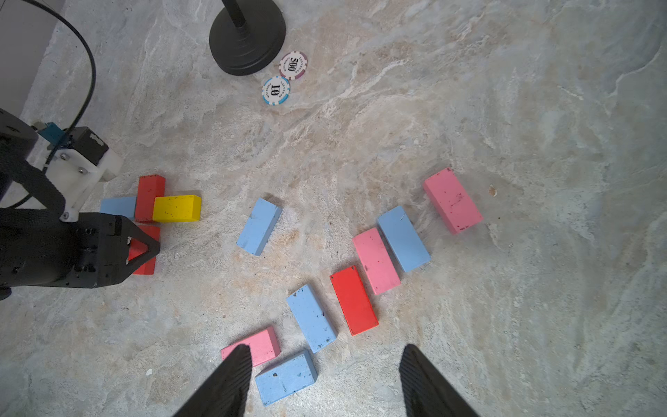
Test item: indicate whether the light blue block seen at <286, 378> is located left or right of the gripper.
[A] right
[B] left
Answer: B
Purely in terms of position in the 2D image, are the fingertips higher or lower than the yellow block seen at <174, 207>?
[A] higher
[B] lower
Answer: B
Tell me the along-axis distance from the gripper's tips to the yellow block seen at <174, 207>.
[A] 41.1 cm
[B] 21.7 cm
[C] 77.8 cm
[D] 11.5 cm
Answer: B
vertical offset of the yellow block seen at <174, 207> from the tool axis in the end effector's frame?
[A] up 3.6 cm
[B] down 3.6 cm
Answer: B
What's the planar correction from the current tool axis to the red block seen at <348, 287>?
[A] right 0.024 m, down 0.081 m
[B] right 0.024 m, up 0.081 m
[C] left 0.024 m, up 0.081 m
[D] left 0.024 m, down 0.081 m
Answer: A
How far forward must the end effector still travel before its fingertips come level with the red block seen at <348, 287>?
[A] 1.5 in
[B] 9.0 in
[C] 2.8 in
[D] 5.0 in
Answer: D
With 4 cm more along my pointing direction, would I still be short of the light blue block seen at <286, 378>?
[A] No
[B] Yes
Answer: B
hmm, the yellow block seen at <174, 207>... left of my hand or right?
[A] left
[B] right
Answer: A
